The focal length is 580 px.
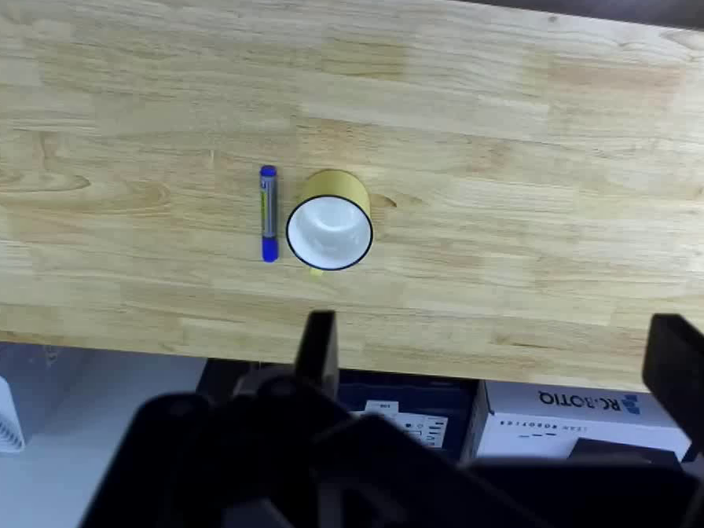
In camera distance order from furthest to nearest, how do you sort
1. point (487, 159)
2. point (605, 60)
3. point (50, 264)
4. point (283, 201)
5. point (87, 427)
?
1. point (87, 427)
2. point (50, 264)
3. point (283, 201)
4. point (487, 159)
5. point (605, 60)

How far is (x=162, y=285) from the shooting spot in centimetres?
79.4

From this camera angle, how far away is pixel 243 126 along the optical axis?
670 mm

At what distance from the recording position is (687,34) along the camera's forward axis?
591 mm

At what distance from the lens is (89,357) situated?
4.971ft

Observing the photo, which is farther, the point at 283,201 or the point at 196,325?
the point at 196,325

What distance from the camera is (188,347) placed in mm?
854

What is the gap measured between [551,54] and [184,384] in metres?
1.180

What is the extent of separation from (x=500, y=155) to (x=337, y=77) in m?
0.209

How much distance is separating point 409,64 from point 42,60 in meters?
0.394

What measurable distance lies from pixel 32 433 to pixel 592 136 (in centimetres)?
127.0

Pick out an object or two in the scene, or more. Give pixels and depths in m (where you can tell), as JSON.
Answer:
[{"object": "marker", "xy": [269, 214], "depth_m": 0.712}, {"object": "white box", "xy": [573, 417], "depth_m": 1.105}, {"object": "dark case", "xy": [448, 388]}]

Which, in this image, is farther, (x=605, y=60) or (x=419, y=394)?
(x=419, y=394)

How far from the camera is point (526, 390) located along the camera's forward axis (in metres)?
1.151

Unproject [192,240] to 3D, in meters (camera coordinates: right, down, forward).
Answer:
(-0.203, -0.030, 0.754)

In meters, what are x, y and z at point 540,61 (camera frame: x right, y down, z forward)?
(0.205, -0.220, 0.615)

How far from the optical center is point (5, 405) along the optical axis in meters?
1.193

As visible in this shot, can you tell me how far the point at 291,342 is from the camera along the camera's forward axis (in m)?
0.841
